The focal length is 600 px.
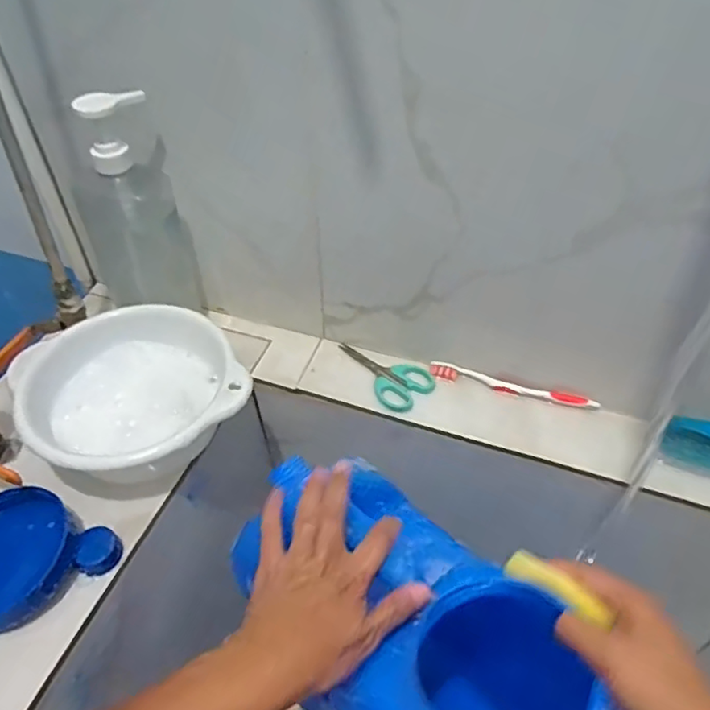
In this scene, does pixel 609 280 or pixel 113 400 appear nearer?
pixel 609 280

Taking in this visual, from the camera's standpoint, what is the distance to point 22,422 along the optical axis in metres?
0.53

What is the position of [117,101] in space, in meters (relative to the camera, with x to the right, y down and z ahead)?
(-0.211, -0.225, 0.535)

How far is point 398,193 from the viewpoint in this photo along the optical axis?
54.9cm

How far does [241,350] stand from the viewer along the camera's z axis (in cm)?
69.7

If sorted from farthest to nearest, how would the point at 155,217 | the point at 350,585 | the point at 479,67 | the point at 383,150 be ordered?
the point at 155,217 > the point at 383,150 > the point at 479,67 > the point at 350,585

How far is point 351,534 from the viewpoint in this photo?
44.6cm

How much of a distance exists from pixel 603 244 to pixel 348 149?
0.24 meters

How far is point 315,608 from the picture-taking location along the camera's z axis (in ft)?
1.26

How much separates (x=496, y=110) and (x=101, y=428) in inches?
18.03

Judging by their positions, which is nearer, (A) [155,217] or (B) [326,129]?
(B) [326,129]

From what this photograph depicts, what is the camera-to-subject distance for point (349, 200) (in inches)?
22.57

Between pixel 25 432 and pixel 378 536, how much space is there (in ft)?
1.08

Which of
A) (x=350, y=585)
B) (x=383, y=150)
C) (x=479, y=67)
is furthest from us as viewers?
(x=383, y=150)

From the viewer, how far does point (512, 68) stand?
474mm

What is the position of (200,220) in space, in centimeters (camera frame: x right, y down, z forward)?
(-17.0, -14.8, 66.3)

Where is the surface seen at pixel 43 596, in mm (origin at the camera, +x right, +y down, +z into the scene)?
(-255, 198, 486)

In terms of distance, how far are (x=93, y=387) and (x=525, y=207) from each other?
453 millimetres

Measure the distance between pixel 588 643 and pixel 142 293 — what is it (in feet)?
1.80

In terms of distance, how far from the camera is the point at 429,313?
63.3cm

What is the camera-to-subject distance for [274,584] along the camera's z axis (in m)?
0.40

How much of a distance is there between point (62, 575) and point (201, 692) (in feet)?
0.76

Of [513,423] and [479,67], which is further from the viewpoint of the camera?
[513,423]
